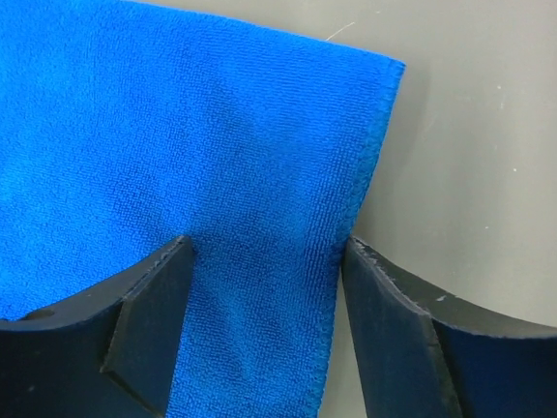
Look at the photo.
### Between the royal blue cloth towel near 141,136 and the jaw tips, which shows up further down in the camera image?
The jaw tips.

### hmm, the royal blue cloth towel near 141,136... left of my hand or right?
Left.

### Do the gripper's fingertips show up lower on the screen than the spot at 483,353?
No.

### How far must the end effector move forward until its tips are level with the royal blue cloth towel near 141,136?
1.4 in.

